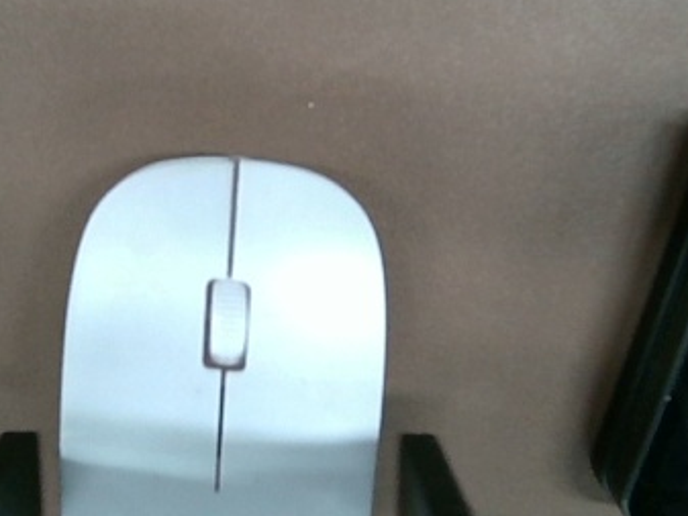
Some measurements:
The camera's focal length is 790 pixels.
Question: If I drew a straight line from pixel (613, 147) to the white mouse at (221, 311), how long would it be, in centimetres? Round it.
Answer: The direct distance between pixel (613, 147) and the white mouse at (221, 311) works out to 8 cm.

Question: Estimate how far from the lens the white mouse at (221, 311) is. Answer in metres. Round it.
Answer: The white mouse at (221, 311) appears at a camera distance of 0.13 m.

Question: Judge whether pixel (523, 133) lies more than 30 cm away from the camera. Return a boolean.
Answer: False

